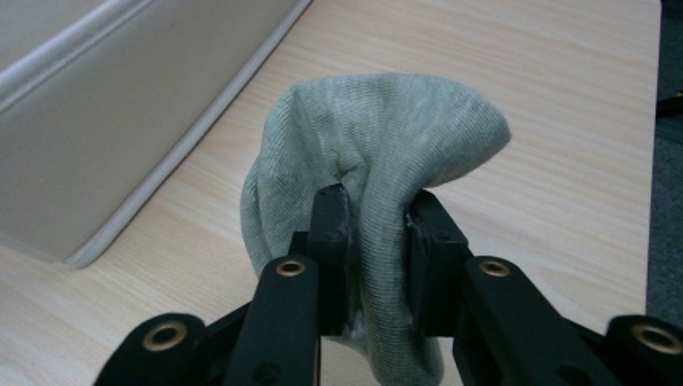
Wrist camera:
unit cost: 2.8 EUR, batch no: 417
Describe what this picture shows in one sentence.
A two-finger gripper is pinching a piece of soft knitted fabric above a light wood-grain surface, with a pale, edge-trimmed object at the upper left.
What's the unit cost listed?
The unit cost is 2.8 EUR.
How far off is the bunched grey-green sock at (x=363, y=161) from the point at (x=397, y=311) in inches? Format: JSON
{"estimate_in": 1.7}
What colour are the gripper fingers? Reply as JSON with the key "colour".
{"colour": "black"}
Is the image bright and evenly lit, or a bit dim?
It's a bit dim, with soft, muted lighting.
